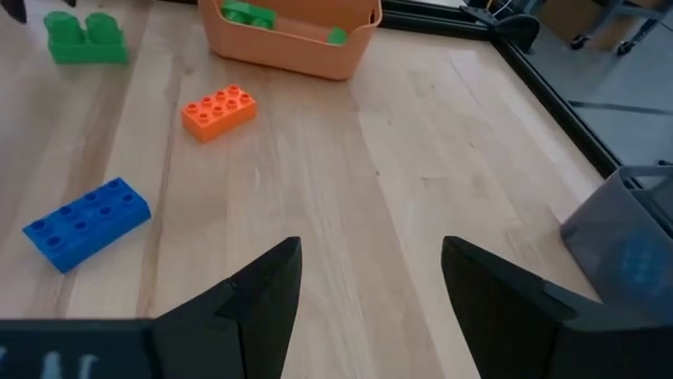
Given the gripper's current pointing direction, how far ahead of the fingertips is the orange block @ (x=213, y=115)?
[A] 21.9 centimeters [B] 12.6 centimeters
A
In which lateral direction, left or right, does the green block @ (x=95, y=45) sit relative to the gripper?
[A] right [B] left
B
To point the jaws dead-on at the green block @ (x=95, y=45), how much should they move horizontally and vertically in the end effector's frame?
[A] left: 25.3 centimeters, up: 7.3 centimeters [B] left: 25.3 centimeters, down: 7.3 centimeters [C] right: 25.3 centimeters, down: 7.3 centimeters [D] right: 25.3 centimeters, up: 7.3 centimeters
A
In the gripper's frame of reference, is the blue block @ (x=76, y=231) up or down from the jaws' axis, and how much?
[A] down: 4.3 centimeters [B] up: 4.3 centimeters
A
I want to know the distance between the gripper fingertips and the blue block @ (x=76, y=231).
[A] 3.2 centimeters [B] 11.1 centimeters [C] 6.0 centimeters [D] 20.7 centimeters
D
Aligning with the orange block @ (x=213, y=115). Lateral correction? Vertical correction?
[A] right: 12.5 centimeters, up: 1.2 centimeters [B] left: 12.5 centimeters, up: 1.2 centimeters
B
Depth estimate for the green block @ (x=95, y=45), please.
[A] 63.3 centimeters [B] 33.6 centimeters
B
